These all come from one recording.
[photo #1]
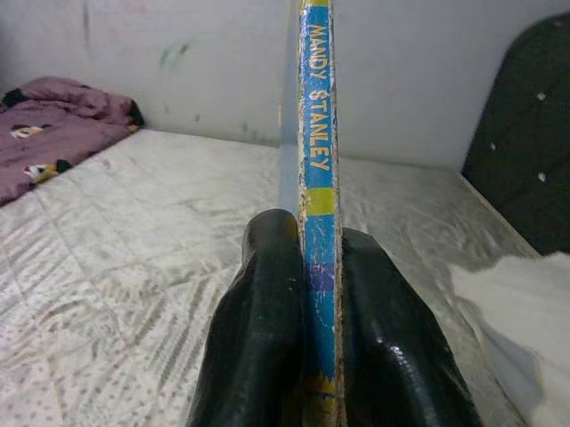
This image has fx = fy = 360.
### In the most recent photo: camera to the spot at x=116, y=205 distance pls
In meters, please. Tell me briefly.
It's roughly 0.892 m from the lens.

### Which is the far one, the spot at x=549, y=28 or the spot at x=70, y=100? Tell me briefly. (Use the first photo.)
The spot at x=70, y=100, by depth.

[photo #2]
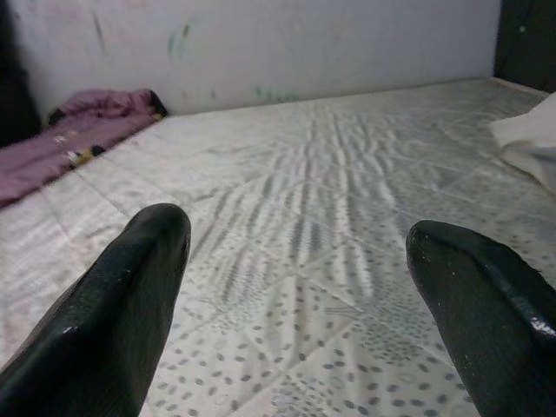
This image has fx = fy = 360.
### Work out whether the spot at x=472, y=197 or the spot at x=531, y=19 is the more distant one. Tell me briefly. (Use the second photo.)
The spot at x=531, y=19, I'd say.

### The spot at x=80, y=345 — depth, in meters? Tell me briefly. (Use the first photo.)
About 0.532 m.

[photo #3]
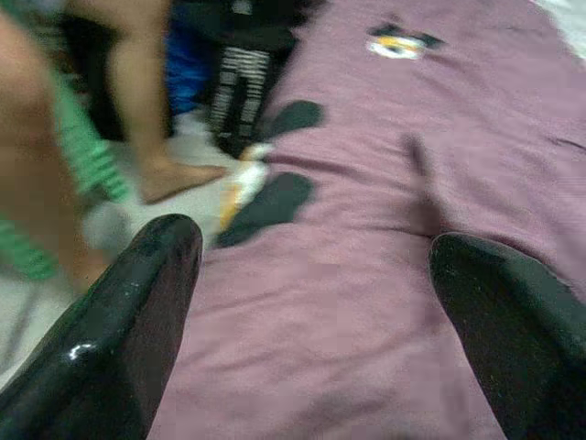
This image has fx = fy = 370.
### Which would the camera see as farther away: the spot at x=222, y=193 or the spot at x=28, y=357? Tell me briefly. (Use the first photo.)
The spot at x=222, y=193 lies farther out.

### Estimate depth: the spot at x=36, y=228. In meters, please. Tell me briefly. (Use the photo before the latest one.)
Somewhere near 0.651 m.

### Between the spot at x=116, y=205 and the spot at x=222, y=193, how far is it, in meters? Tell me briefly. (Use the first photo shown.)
About 0.270 m, straight-line.

